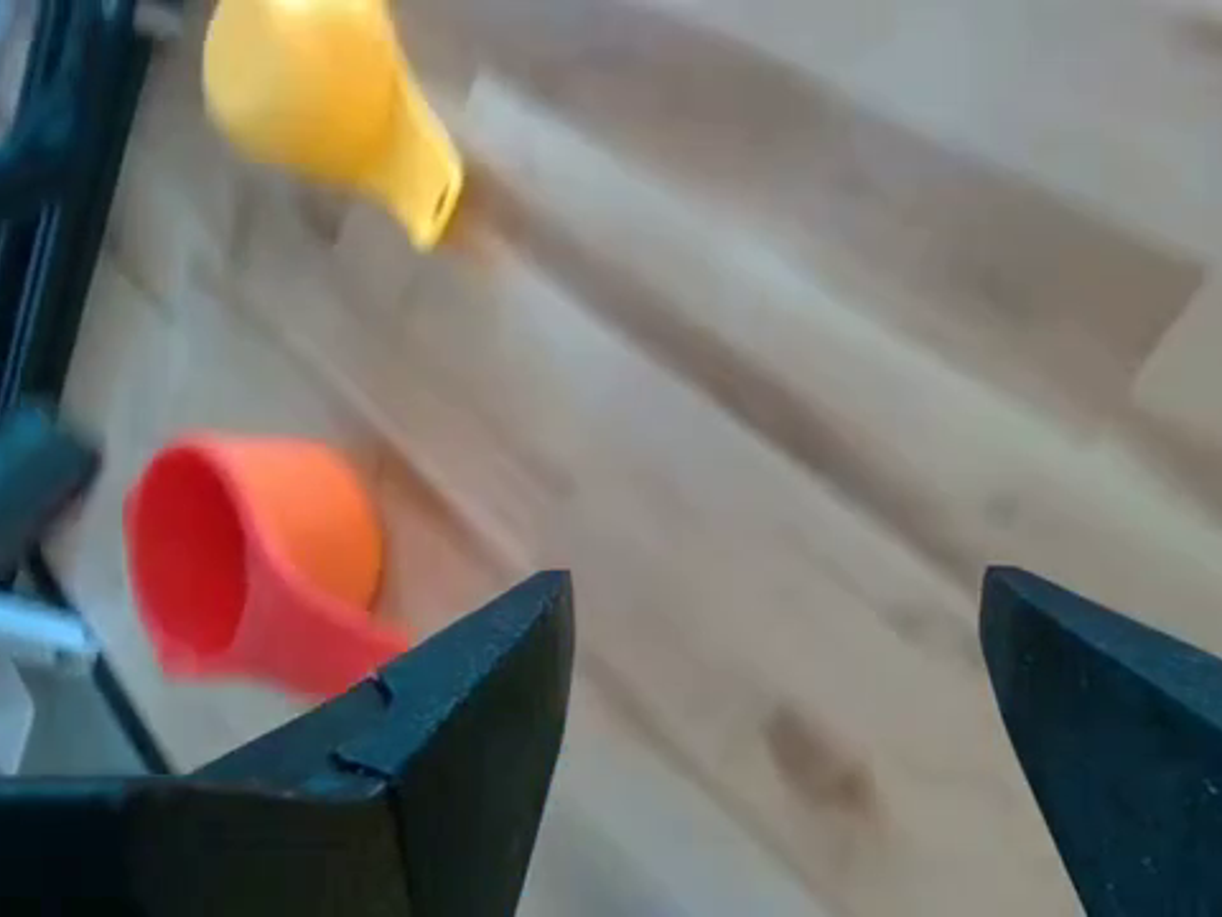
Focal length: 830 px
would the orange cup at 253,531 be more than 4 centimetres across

yes

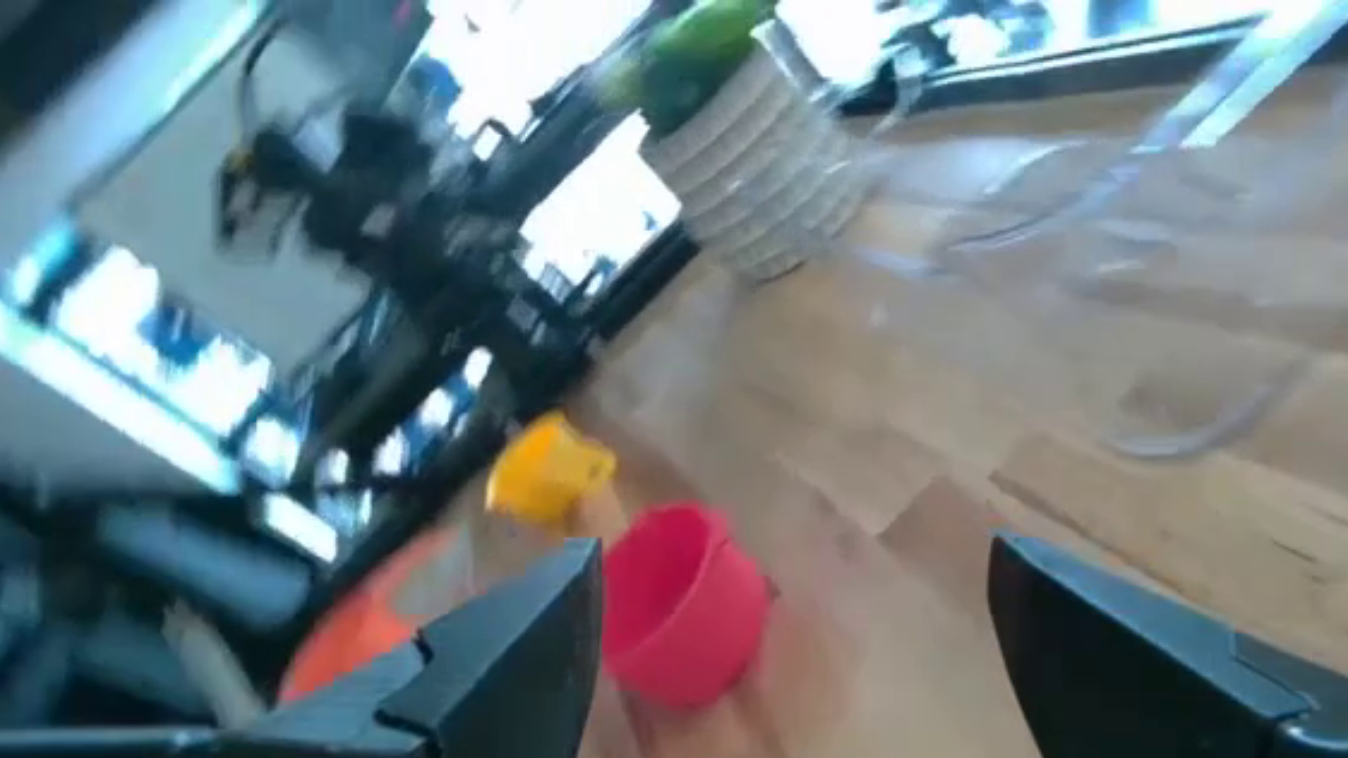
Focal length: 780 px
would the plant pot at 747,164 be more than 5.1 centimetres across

yes

